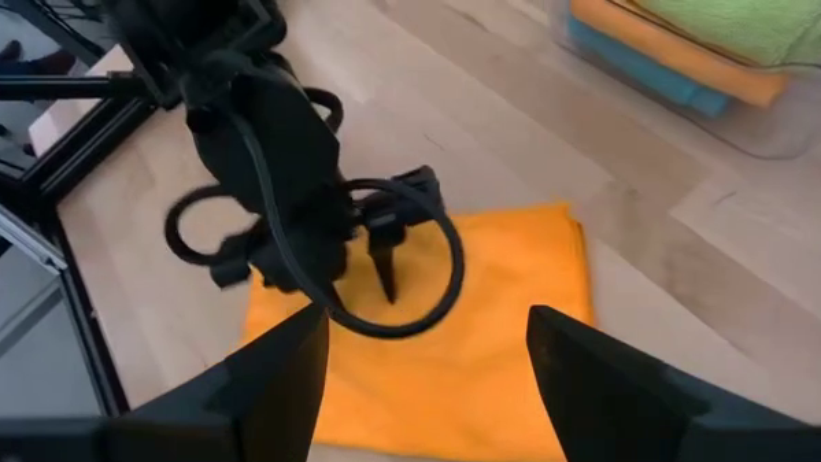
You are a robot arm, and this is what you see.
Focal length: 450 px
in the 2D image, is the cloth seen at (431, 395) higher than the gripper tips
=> No.
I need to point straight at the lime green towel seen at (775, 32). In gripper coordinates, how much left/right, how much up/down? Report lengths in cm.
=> You'd move 21.8 cm to the right and 8.4 cm up.
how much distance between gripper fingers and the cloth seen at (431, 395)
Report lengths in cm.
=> Approximately 24.3 cm.
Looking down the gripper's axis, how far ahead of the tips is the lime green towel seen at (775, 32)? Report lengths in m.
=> I'd say 0.203 m.
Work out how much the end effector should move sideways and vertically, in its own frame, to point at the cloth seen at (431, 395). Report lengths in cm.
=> To line the gripper up with the cloth seen at (431, 395) in its own frame, it should move 1.4 cm to the right and 16.5 cm down.
